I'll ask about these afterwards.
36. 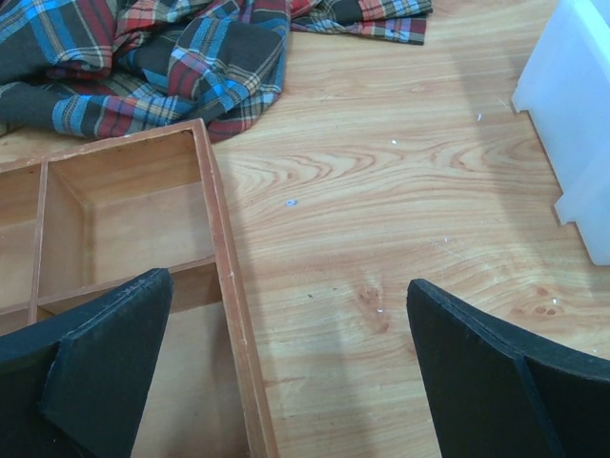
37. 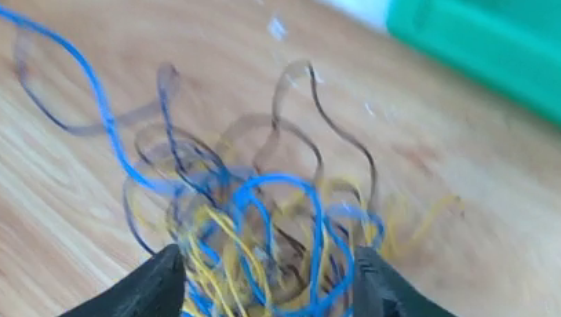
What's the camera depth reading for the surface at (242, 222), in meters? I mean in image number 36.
0.250 m
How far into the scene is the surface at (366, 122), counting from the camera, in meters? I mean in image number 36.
0.289 m
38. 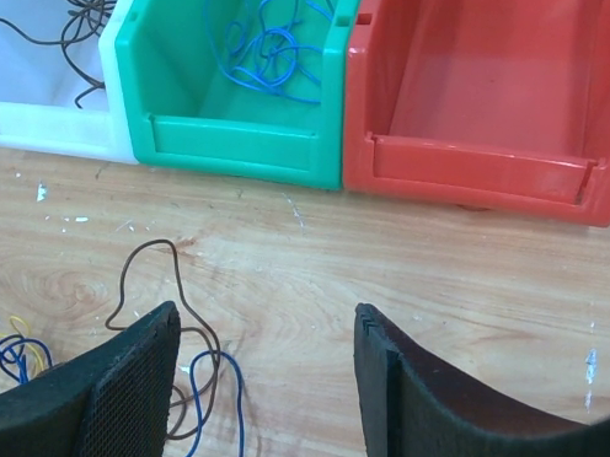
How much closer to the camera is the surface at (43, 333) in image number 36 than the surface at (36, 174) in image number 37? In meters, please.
0.270 m
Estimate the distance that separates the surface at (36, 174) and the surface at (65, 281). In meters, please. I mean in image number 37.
0.073 m
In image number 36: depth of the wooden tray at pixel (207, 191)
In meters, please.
0.205 m
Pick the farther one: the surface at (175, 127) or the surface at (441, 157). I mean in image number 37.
The surface at (175, 127)
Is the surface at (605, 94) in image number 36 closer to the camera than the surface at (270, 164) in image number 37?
Yes
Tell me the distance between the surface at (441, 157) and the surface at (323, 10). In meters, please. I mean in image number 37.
0.115 m
